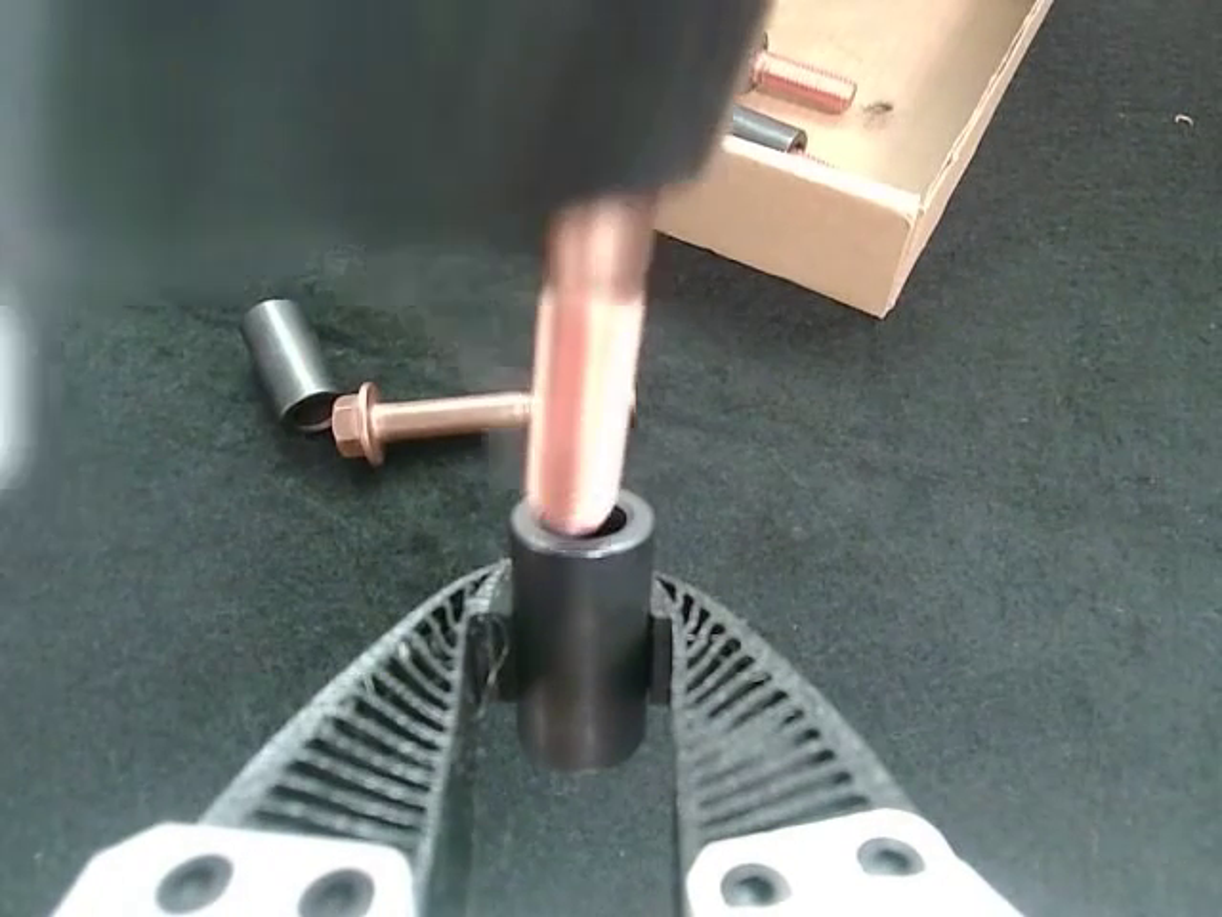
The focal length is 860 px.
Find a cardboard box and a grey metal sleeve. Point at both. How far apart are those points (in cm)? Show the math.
Cardboard box: pixel (842, 228), depth ≈ 21.4 cm
Grey metal sleeve: pixel (281, 344), depth ≈ 22.5 cm
Difference across the image ≈ 14.6 cm
Depth difference = 22.5 - 21.4 = 1.1 cm
Straight-line distance = sqrt(difference across the image^2 + depth difference^2) = sqrt(14.6^2 + 1.1^2) = 14.6 cm
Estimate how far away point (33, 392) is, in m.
0.24
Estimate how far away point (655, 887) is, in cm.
17.5
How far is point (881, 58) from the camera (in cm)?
27.6
